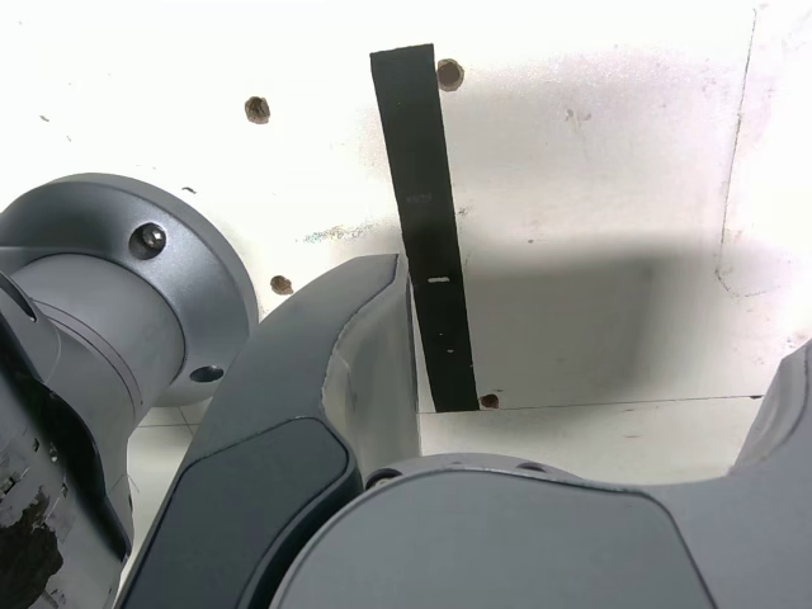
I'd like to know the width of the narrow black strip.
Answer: 1.9 cm
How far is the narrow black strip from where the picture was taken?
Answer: 18.2 cm
